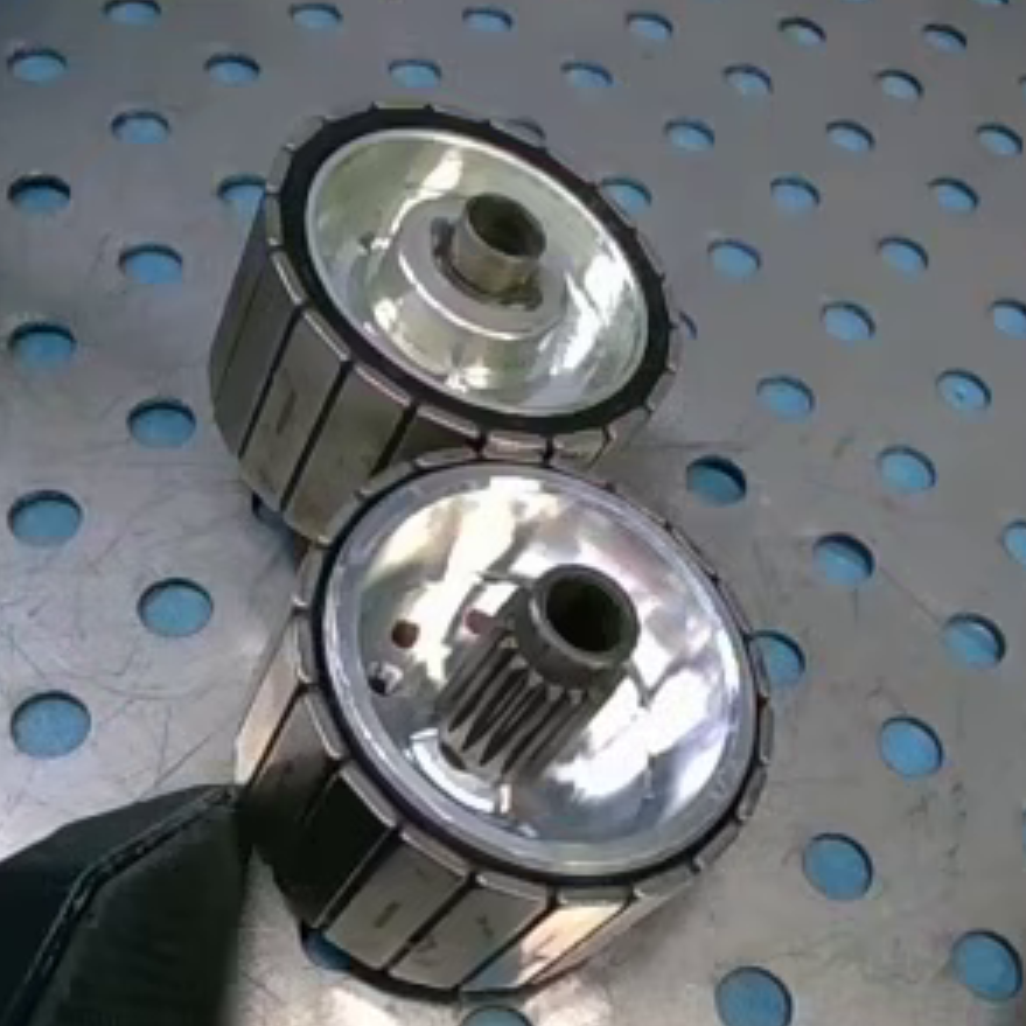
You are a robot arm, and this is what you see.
What does the metal roller located at (439, 292) measure across?
3.9cm

Camera-to-metal roller located at (439, 292) range?
10.9cm

